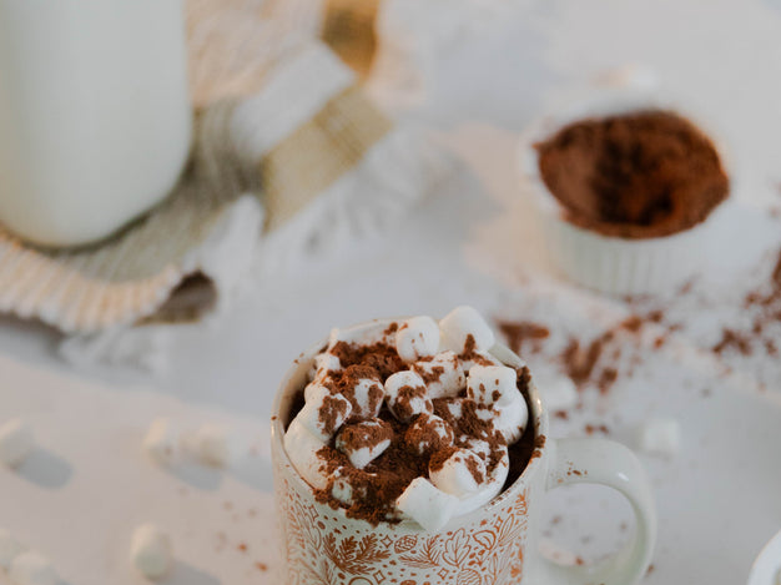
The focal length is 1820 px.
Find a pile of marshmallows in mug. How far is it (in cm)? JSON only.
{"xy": [417, 408], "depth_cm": 53.9}
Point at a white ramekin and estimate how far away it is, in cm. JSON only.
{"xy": [616, 251], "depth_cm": 70.4}
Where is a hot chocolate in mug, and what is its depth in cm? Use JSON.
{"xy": [444, 576], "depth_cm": 53.7}
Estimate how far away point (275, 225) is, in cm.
72.0
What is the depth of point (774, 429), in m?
0.679
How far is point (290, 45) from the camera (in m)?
0.748
